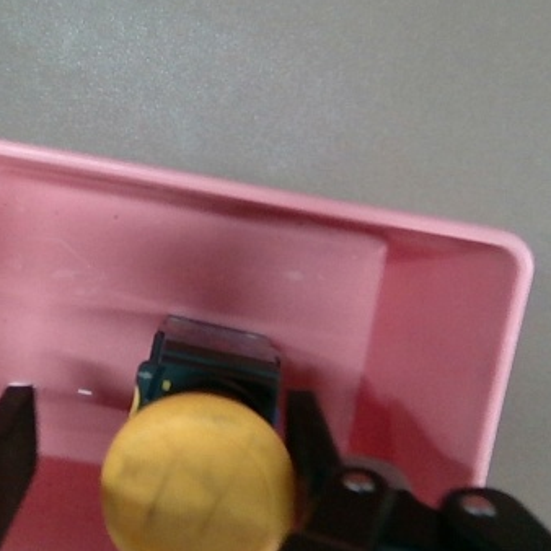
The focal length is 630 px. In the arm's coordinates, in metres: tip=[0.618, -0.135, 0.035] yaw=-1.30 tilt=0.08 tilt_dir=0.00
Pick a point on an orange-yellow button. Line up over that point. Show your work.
Orange-yellow button: pixel (199, 483)
Where the gripper would land: (164, 421)
Gap right in the picture ≈ 0.009 m
Gap up in the picture ≈ 0.005 m, ignoring height (the point only appears below the landing spot because of the viewpoint)
Picture right, in the arm's axes = (cos(yaw), sin(yaw)) = (cos(-1.30), sin(-1.30)) = (0.267, -0.964)
Picture up, in the arm's axes = (-sin(yaw), cos(yaw)) = (0.964, 0.267)
Move = gap right · picture right + gap up · picture up = 0.009 · (0.267, -0.964) + 0.005 · (0.964, 0.267) = (0.007, -0.007) m
Target = tip + move = (0.618, -0.135) + (0.007, -0.007) = (0.625, -0.142) m
Distance to move = √(0.007² + (-0.007)²) = 0.010 m
Lined up before moving (within 0.02 m)? 0.010 < 0.02, so yes
